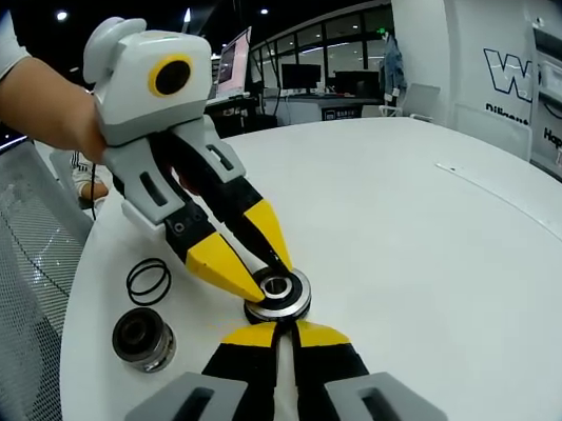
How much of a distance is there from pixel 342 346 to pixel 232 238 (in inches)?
5.95

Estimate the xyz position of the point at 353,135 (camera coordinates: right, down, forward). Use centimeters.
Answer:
(18.7, -19.5, 53.4)

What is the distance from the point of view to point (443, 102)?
156.7cm

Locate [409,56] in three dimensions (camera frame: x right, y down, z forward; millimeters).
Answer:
(1321, -1604, 1609)

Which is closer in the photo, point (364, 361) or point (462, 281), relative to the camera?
point (364, 361)

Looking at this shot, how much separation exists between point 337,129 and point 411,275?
527 millimetres

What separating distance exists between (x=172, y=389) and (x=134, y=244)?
21.0 centimetres

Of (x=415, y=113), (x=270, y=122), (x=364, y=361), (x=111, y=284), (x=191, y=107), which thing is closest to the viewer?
(x=364, y=361)

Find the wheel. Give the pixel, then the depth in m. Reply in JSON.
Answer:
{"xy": [281, 289], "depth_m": 0.128}

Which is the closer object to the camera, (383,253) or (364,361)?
(364,361)

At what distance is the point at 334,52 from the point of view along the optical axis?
2.93m

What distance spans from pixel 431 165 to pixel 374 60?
3.16 meters

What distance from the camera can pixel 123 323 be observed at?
0.337 feet

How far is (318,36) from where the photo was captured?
9.748 feet

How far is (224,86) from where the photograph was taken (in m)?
0.74

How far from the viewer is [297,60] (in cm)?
349.4

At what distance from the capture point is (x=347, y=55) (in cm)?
277.7

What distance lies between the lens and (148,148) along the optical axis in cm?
11.2
